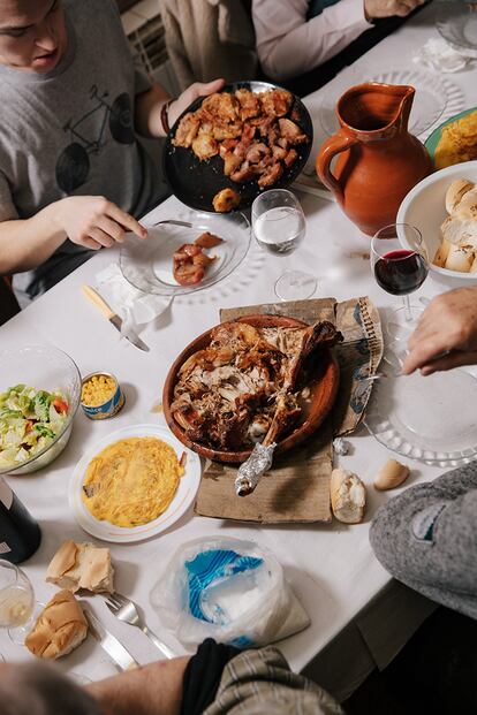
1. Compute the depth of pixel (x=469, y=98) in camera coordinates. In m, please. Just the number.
2.07
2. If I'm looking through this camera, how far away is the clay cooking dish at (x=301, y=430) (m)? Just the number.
1.65
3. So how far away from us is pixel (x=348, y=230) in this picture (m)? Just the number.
1.96
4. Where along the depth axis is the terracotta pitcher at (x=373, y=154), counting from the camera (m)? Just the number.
1.80
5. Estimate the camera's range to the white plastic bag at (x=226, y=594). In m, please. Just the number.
1.52
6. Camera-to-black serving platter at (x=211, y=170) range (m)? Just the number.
2.10
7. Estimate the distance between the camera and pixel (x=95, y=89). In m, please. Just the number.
2.24
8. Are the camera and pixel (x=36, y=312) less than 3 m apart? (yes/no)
Yes
